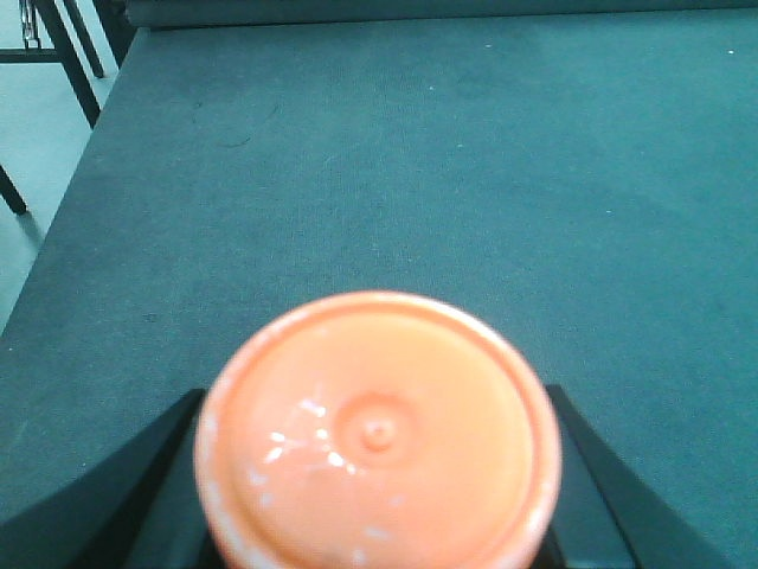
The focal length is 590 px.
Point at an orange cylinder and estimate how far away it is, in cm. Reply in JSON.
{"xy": [377, 433], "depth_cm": 8.5}
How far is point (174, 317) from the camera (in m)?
0.51
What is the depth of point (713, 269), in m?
0.52
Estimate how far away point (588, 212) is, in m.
0.57
